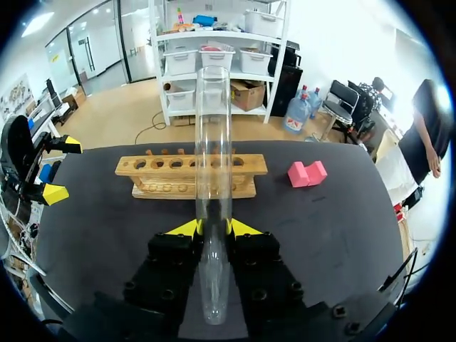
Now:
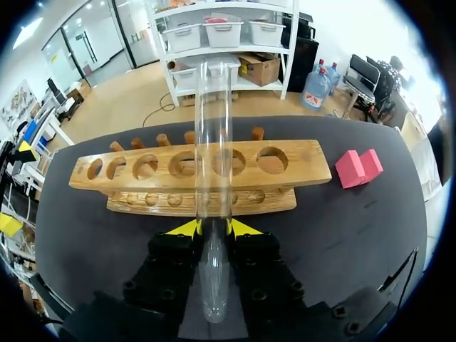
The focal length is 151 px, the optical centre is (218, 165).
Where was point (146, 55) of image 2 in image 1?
[141, 71]
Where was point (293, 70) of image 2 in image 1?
[277, 96]
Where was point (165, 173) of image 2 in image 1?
[188, 166]
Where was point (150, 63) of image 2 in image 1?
[145, 79]
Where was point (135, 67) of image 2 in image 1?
[129, 81]
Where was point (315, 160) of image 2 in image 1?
[258, 163]
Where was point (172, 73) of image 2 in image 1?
[166, 94]
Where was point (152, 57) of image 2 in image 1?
[146, 74]
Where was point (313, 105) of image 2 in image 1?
[293, 128]
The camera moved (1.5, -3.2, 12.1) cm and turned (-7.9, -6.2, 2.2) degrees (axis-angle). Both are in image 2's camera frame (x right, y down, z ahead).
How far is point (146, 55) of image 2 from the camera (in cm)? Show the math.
Same point in image 1: (141, 71)
Lens distortion: too large to triangulate
Depth ≈ 226.5 cm
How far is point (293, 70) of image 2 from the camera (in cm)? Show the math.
Same point in image 1: (277, 96)
Lens distortion: too large to triangulate
Depth ≈ 122.8 cm
